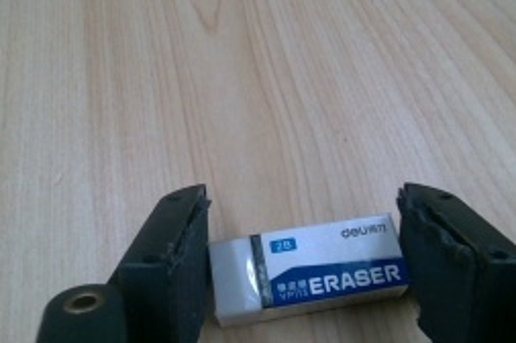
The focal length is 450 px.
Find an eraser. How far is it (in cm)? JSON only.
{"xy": [313, 268], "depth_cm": 9.8}
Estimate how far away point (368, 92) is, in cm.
13.8
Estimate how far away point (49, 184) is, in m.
0.122
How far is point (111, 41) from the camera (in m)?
0.150
